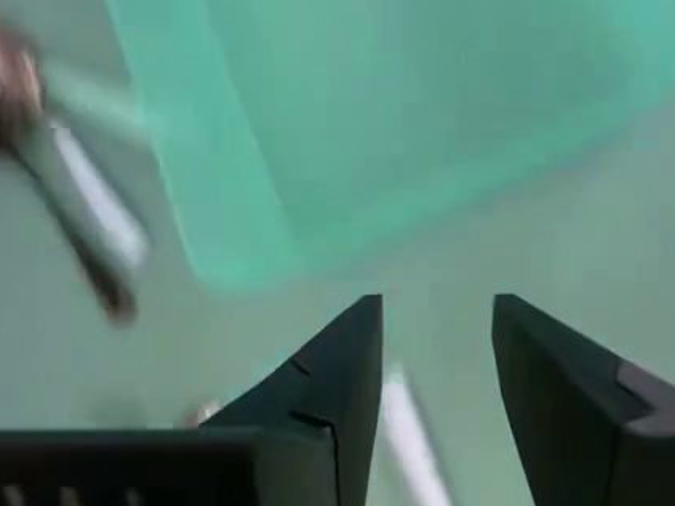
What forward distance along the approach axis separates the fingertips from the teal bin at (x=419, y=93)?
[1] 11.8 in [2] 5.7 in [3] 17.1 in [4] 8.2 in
[2] 5.7 in

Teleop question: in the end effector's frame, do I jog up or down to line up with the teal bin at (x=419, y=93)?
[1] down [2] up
[2] up

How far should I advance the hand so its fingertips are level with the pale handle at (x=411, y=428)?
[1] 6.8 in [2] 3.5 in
[2] 3.5 in

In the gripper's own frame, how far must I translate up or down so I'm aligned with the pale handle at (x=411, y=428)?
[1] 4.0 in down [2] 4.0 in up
[1] 4.0 in down

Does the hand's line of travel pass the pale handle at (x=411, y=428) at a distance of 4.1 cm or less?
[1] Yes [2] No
[2] No

